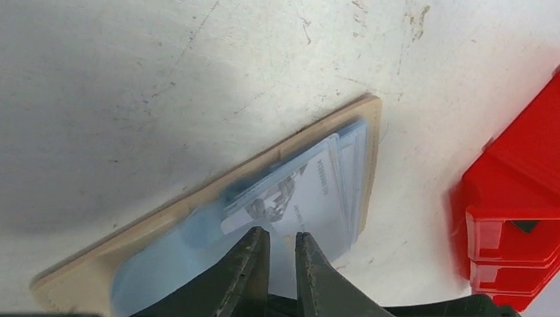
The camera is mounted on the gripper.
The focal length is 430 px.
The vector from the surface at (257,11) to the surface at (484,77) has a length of nineteen centimetres.
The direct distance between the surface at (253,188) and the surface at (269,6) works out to seven centimetres.
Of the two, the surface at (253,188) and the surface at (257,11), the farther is the surface at (253,188).
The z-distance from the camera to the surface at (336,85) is nineteen centimetres.
